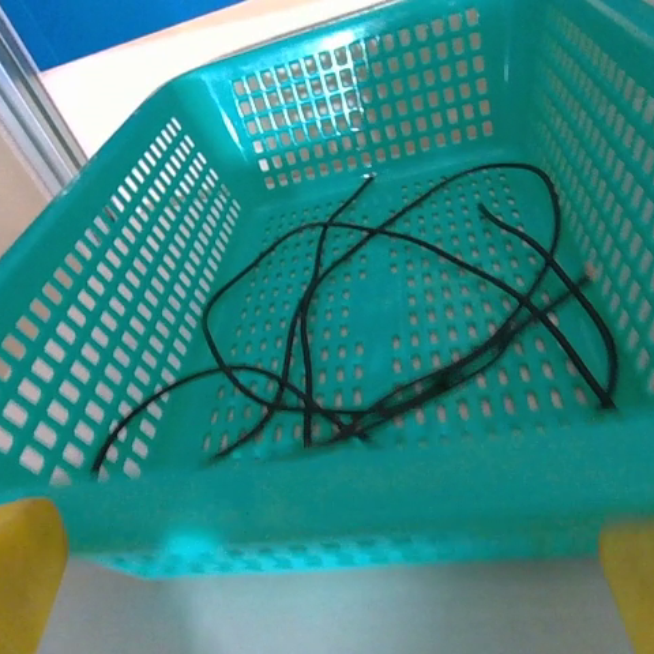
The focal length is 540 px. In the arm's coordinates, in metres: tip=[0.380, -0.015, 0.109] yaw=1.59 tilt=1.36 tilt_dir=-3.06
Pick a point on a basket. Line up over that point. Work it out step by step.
Basket: at (292, 504)
Spot straight below the gripper: (330, 525)
Offset right in the picture ~ -0.006 m
Offset up in the picture ~ 0.003 m
Picture right, in the arm's axes = (cos(yaw), sin(yaw)) = (cos(1.59), sin(1.59)) = (-0.019, 1.000)
Picture up, in the arm's axes = (-sin(yaw), cos(yaw)) = (-1.000, -0.019)
Move = offset right * picture right + offset up * picture up = -0.006 * (-0.019, 1.000) + 0.003 * (-1.000, -0.019) = (-0.003, -0.006) m
Target = tip + move = (0.380, -0.015) + (-0.003, -0.006) = (0.377, -0.021) m
Distance to move = sqrt((-0.003)**2 + (-0.006)**2) = 0.007 m
Lined up before moving (within 0.02 m)? 0.007 < 0.02, so yes
